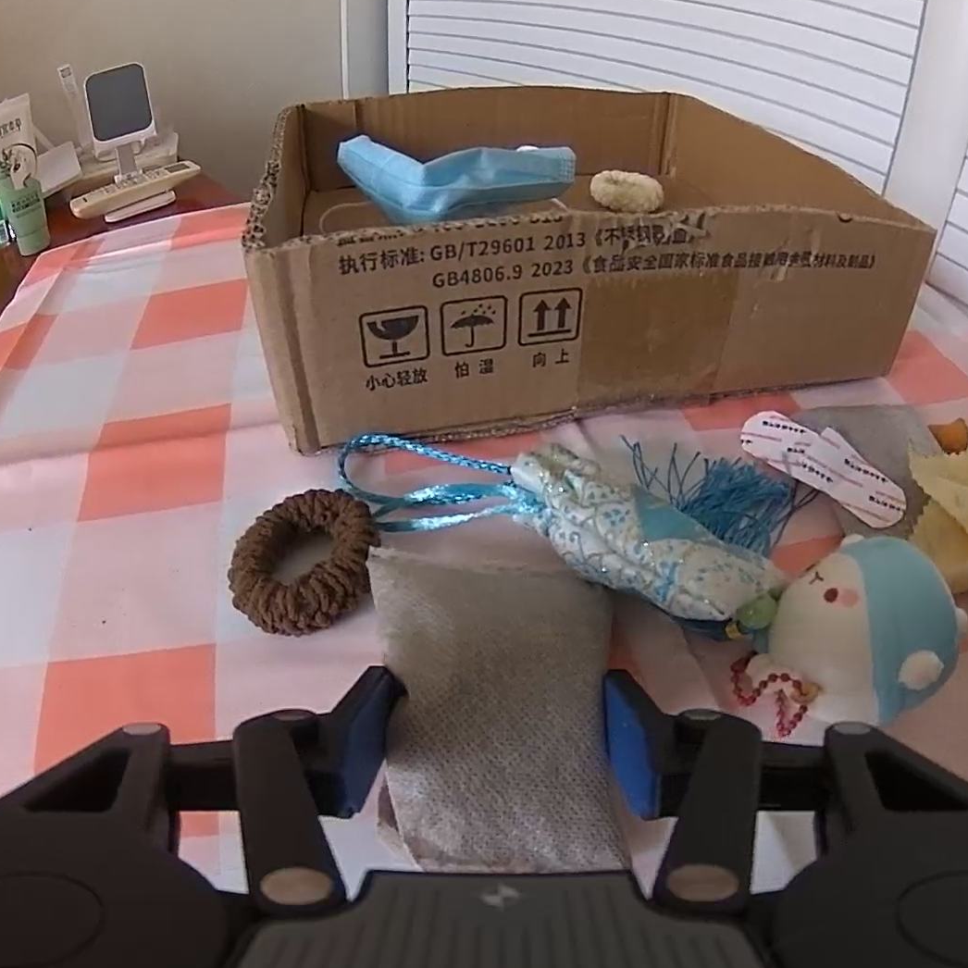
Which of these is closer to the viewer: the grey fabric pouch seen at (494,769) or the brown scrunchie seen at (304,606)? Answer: the grey fabric pouch
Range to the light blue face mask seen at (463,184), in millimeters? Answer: approx. 249 mm
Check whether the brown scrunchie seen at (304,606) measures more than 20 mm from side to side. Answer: yes
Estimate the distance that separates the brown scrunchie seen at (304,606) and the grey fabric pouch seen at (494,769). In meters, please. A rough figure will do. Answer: approx. 0.07 m
